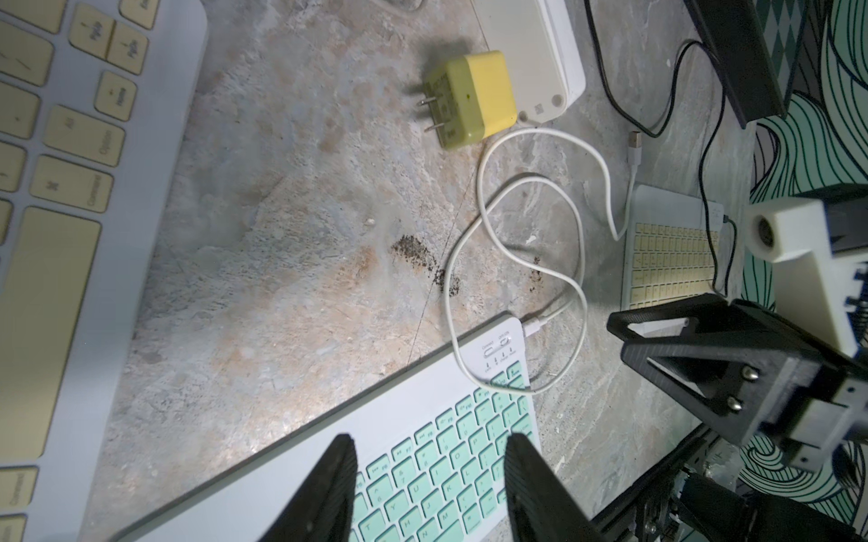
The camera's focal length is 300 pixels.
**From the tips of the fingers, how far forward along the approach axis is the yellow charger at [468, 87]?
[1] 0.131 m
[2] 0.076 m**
1

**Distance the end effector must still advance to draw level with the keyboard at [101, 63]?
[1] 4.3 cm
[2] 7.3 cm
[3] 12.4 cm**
2

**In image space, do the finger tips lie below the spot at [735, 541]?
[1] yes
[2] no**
2

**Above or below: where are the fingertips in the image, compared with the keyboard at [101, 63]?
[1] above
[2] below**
2

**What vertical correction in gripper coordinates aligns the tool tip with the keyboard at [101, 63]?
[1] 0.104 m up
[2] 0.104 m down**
1

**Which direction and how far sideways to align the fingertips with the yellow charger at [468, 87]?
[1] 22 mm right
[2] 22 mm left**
1

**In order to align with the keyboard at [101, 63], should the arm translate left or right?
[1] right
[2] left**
2

